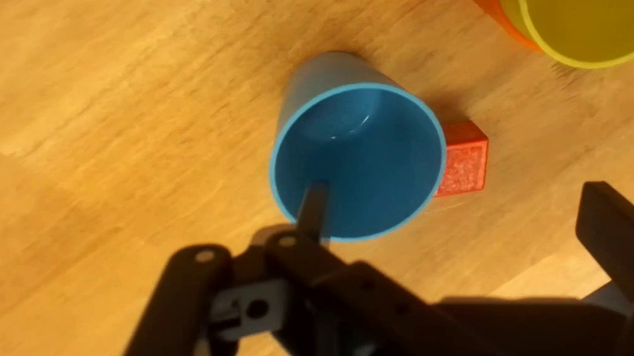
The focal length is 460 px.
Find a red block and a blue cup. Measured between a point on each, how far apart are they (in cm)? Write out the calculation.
Red block: at (466, 140), depth ≈ 27.6 cm
Blue cup: at (359, 141), depth ≈ 27.1 cm
Difference across the image ≈ 6.3 cm
Depth difference = 27.6 - 27.1 = 0.5 cm
Total distance = sqrt(difference across the image^2 + depth difference^2) = sqrt(6.3^2 + 0.5^2) = 6.3 cm
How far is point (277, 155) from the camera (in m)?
0.188
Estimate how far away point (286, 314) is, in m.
0.117
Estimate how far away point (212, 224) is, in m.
0.295
